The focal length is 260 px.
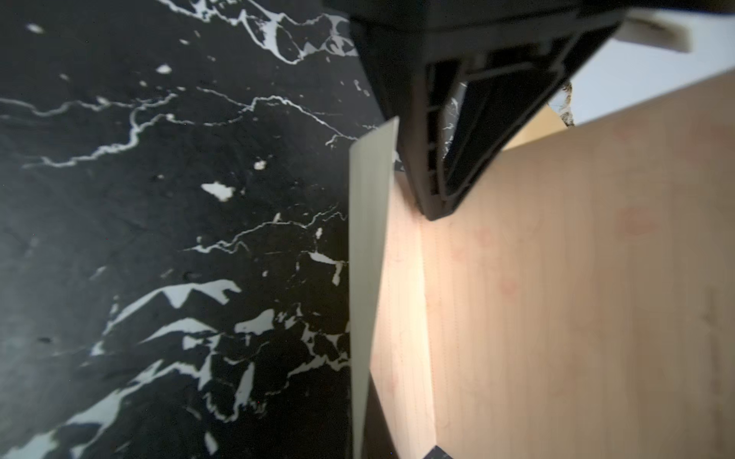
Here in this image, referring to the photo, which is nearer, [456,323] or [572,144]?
[572,144]

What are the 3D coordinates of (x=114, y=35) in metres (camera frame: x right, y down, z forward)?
(-0.081, -0.061, 0.085)

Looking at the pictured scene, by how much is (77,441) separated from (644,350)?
0.164 metres

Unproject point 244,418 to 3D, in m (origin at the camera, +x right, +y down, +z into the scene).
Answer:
(-0.039, 0.060, 0.089)

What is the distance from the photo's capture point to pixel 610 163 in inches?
3.35

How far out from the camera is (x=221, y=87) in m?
0.105

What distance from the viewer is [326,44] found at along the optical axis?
14.8 cm

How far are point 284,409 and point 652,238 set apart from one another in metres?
0.135

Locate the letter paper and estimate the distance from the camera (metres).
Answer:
(557, 298), 0.099 metres

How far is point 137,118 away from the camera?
8.5 centimetres

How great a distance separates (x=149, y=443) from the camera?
0.241 feet

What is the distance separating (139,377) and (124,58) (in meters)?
0.096

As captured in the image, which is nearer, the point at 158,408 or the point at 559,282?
the point at 158,408

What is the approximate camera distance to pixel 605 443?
0.291 feet

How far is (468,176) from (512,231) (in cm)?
2.9

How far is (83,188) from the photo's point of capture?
2.93 inches

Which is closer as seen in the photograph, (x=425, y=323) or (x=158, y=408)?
(x=158, y=408)

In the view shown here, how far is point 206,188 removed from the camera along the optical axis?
0.311 ft
